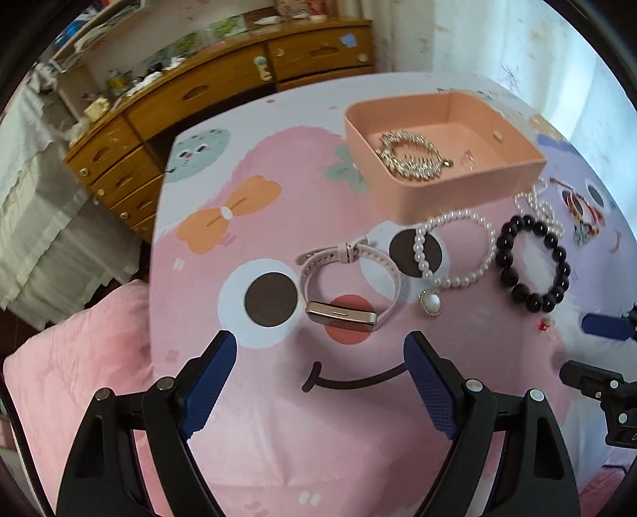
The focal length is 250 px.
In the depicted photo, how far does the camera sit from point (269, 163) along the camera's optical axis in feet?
0.788

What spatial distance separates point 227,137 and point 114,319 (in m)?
0.377

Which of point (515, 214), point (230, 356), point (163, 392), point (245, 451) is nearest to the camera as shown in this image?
point (163, 392)

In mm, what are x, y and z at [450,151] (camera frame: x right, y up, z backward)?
(141, 126, -211)

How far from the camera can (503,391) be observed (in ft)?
0.383

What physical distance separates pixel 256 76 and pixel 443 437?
2.862 ft

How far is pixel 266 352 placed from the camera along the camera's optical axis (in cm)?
15.8

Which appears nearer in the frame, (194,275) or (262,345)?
(262,345)

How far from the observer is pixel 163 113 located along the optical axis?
0.548 meters

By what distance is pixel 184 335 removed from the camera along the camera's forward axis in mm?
172

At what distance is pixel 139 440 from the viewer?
0.827 feet

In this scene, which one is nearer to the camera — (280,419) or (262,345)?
(280,419)

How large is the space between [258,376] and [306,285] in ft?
0.236

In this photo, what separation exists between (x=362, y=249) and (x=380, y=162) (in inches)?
2.52

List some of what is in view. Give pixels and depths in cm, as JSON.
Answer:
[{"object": "watch", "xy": [346, 286], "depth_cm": 16.9}]

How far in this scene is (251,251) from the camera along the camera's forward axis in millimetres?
194

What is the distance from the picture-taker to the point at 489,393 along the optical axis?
6.1cm

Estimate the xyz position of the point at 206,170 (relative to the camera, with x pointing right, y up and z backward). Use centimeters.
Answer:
(-13.3, 12.0, -25.7)
